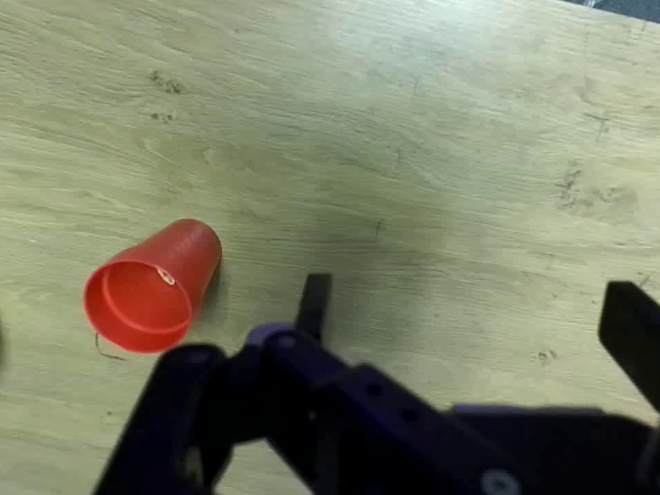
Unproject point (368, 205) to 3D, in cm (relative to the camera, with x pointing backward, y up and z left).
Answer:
(-42.6, 3.6, -3.3)

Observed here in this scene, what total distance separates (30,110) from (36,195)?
7.2 centimetres

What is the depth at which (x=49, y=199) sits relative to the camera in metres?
0.449

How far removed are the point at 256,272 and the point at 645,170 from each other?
340 mm

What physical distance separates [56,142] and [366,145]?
0.835 ft

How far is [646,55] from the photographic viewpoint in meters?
0.368

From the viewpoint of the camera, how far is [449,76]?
38.4 centimetres

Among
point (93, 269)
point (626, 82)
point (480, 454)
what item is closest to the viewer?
point (480, 454)

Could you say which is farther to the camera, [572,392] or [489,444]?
[572,392]

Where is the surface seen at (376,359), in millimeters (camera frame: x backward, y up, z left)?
(-480, -108, -45)

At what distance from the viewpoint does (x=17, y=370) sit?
0.515m

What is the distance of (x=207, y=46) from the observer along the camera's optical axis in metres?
0.392

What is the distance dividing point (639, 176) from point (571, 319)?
0.138 metres

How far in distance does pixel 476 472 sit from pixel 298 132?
365mm

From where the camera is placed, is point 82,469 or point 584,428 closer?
point 584,428

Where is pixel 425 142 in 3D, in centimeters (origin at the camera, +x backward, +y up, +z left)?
(-40.4, 8.5, -7.7)

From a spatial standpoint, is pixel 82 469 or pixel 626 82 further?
pixel 82 469

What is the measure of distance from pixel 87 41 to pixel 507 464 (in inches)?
17.02

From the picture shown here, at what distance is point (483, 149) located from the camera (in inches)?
15.81

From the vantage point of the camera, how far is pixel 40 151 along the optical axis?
0.434m

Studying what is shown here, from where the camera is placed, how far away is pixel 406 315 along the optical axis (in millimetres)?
460

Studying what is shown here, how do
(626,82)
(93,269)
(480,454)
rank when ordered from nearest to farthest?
(480,454) → (626,82) → (93,269)

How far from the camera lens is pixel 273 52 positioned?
39.0cm
